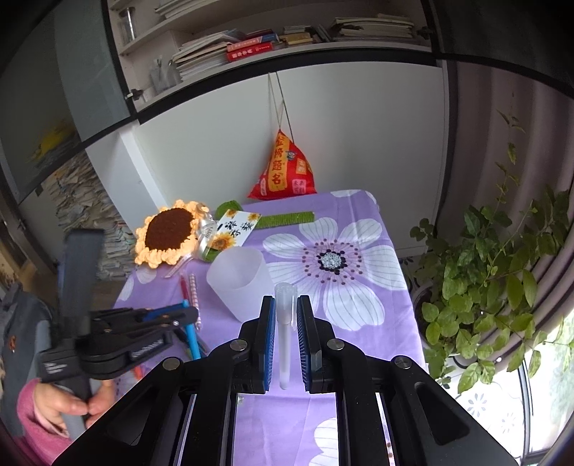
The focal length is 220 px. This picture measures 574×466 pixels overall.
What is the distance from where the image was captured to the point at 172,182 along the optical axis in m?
0.731

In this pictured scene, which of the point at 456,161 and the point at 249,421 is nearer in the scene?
the point at 249,421

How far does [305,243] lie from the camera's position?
40.1cm

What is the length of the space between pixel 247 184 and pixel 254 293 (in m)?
0.552

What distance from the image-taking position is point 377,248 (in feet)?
1.158

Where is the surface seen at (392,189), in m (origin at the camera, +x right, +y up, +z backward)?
(0.380, 0.196, -0.703)

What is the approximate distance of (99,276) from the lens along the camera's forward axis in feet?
4.279

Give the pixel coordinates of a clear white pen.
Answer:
[283,322]

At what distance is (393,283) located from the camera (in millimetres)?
299

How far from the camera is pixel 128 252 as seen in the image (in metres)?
1.062

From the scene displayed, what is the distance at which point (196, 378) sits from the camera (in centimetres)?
6.3

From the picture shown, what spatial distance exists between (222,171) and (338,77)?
1.559 feet

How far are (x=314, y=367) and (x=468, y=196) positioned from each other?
82.4 centimetres

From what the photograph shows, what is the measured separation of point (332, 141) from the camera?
609 millimetres

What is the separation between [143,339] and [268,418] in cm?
17.5

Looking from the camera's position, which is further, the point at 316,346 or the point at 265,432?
the point at 265,432

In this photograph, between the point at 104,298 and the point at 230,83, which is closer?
the point at 230,83

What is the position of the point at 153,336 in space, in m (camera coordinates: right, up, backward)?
(-0.099, -0.069, -0.135)
